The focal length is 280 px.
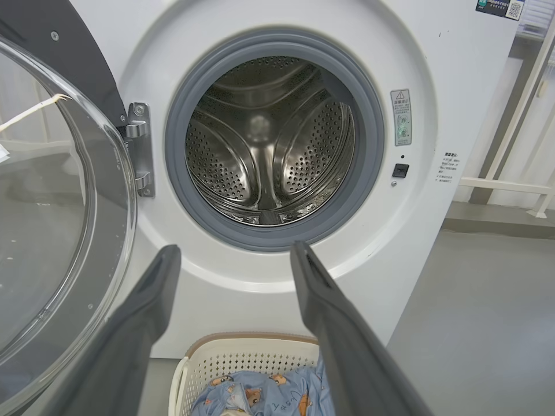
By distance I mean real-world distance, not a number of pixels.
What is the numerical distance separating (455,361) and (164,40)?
2.802 ft

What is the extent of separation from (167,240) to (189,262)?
0.053 meters

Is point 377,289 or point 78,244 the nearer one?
point 78,244

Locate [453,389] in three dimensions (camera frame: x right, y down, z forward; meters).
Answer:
(0.362, 0.375, 0.629)

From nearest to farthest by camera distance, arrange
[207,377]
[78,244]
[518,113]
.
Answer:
[78,244], [207,377], [518,113]

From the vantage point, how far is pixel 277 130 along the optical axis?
2.222 feet

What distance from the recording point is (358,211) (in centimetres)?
46.9

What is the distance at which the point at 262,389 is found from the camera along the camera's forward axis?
0.491 m

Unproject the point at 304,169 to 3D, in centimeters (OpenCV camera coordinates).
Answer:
(6.5, -9.6, 71.1)

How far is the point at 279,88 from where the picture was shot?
61.6 centimetres

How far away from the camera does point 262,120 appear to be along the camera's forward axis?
2.180ft

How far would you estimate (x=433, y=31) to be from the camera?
346 millimetres

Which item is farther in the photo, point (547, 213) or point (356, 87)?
point (547, 213)

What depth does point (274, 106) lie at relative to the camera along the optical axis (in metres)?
0.646

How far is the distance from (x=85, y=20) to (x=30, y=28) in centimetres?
12.4

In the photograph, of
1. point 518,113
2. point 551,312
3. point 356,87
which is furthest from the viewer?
point 518,113

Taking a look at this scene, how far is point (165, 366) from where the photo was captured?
0.552m

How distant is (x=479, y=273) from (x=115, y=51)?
3.961ft

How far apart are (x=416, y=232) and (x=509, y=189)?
1.091 metres

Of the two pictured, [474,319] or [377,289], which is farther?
[474,319]

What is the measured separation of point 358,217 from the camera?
1.548 ft

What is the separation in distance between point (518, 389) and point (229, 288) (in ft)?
2.194

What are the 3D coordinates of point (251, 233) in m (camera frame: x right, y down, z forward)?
(-0.043, 0.041, 0.467)
